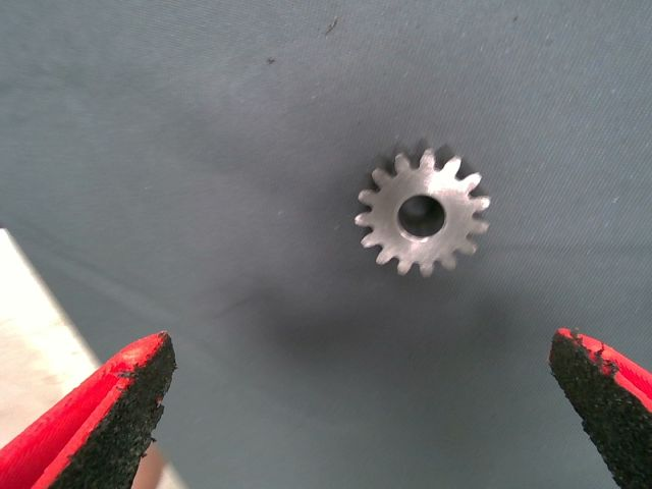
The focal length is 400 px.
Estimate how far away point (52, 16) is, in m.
0.14
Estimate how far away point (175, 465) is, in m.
0.23
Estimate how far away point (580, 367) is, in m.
0.09
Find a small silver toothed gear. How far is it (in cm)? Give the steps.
Location: (431, 182)
Endpoints: (370, 228), (475, 196)
Apparent size = √((475 − 370)² + (228 − 196)²) = 110 px
Actual size ≈ 3.2 cm
Depth = focal length × actual size / apparent size = 400 × 3.2 / 110 = 11.6 cm
